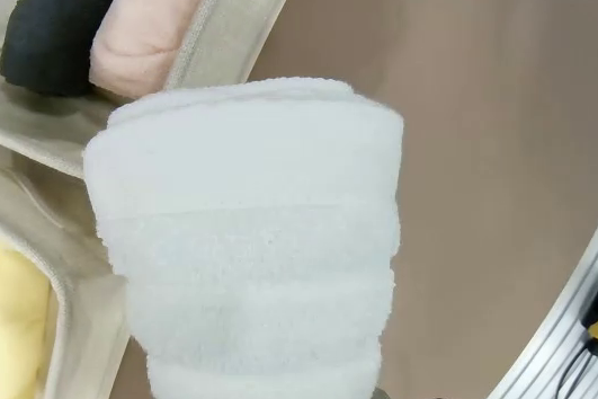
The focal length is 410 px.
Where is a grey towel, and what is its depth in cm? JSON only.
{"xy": [54, 33], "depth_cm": 20.4}
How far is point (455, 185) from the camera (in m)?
0.278
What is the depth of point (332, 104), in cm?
7.3
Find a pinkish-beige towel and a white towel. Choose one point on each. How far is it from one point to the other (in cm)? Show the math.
Pinkish-beige towel: at (145, 38), depth ≈ 19.8 cm
White towel: at (252, 291), depth ≈ 7.9 cm
Gap across the image ≈ 14.0 cm
Depth gap = 19.8 − 7.9 = 11.9 cm
Distance = √(gap across the image² + depth gap²) = √(14.0² + 11.9²) = 18.4 cm
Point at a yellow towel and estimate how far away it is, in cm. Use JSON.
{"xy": [2, 326], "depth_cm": 28.3}
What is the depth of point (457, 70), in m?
0.254
